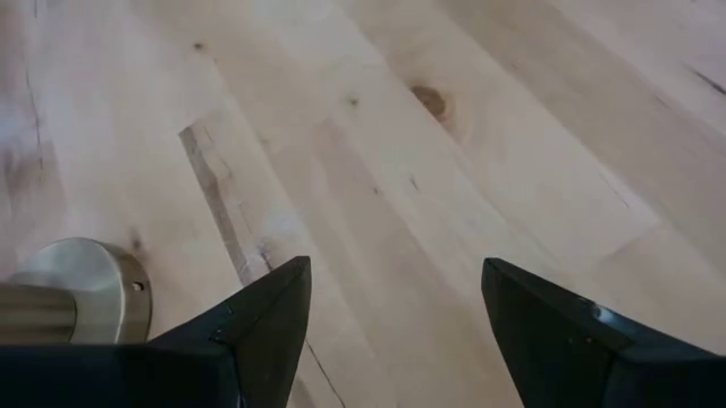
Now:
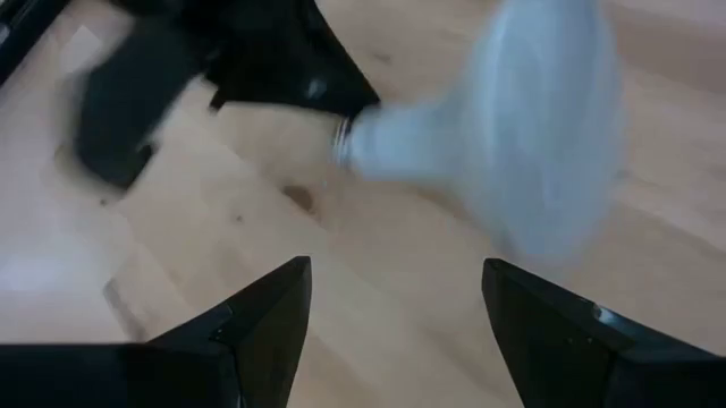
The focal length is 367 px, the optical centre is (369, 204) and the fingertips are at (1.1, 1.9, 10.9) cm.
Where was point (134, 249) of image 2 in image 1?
[221, 98]
